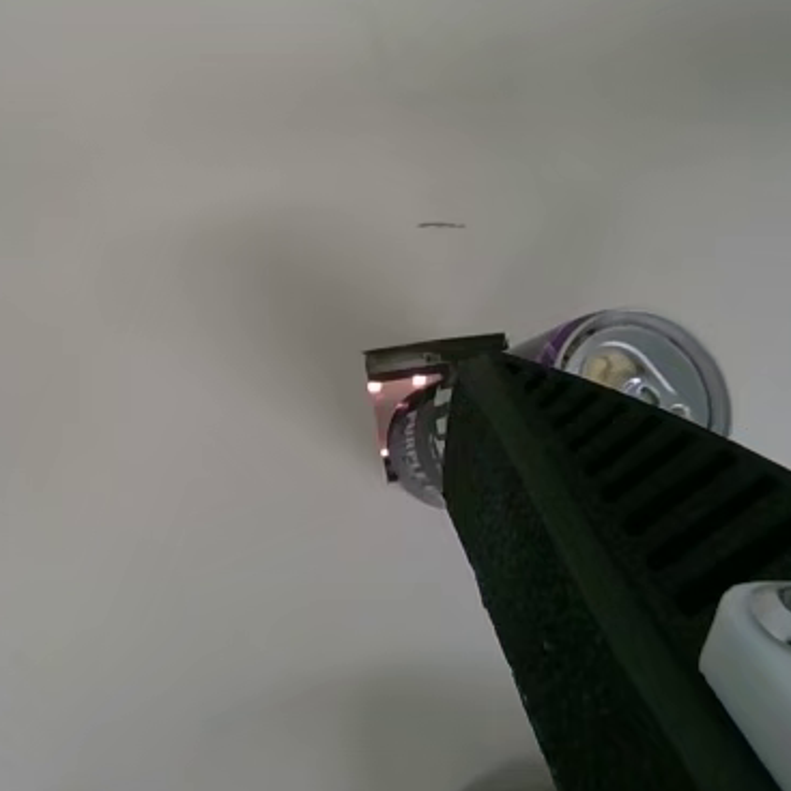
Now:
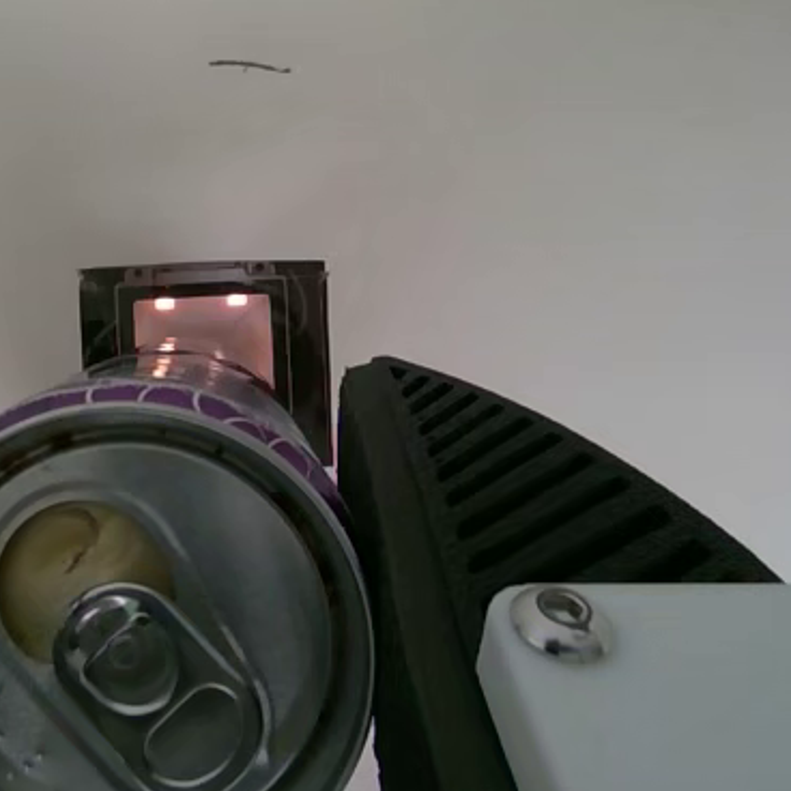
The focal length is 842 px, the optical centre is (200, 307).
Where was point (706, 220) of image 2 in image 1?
[708, 289]
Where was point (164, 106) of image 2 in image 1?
[397, 251]
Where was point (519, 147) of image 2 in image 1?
[598, 258]
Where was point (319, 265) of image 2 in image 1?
[501, 336]
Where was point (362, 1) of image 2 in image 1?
[496, 185]
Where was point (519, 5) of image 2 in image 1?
[581, 181]
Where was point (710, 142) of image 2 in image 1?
[699, 246]
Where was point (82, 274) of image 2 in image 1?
[365, 353]
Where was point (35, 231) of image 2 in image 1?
[333, 329]
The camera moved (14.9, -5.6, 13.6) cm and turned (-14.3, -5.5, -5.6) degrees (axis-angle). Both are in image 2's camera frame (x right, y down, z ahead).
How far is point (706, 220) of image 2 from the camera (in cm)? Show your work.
Same point in image 1: (708, 289)
Lens distortion: small
Corrected for the turn = (708, 289) rotated by (14.3, 5.5, 5.6) degrees = (854, 125)
Disparity in x = 854 − 706 = 148 px
Pixels from centre = 854 − 200 = 654 px
Depth = (focal length × move right − pixels from centre × move ahead) / disparity = (842 × 14.9 − 654 × 13.6) / 148 = (12545.8 − 8894.4) / 148 = 3651.4 / 148 = 24.7 cm
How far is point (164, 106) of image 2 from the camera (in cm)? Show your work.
Same point in image 1: (397, 251)
Lens distortion: small
Corrected for the turn = (397, 251) rotated by (14.3, 5.5, 5.6) degrees = (512, 53)
Disparity in x = 512 − 164 = 348 px
Pixels from centre = 512 − 200 = 312 px
Depth = (focal length × move right − pixels from centre × move ahead) / disparity = (842 × 14.9 − 312 × 13.6) / 348 = (12545.8 − 4243.2) / 348 = 8302.6 / 348 = 23.9 cm
